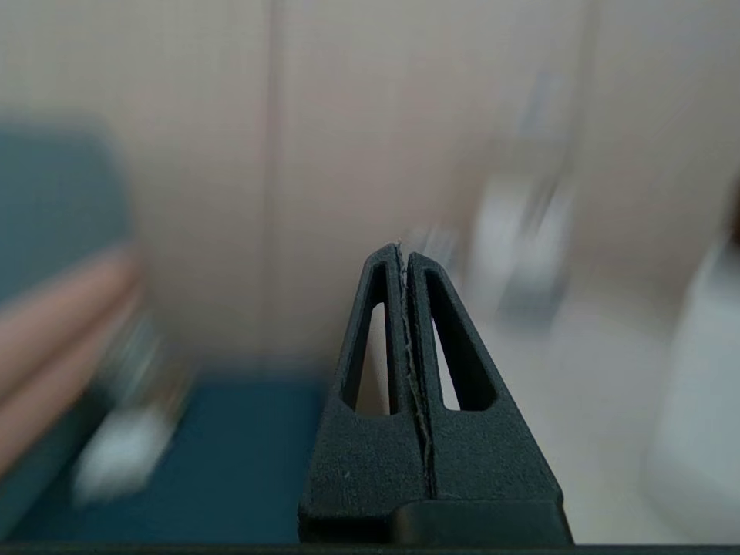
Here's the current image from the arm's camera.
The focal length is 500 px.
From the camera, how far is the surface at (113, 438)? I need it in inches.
39.2 in.
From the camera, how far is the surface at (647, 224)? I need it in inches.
59.7 in.
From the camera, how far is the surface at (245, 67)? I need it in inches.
51.9 in.
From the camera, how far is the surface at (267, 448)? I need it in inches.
42.3 in.
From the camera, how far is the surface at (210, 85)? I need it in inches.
52.0 in.
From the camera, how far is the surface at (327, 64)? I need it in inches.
52.6 in.
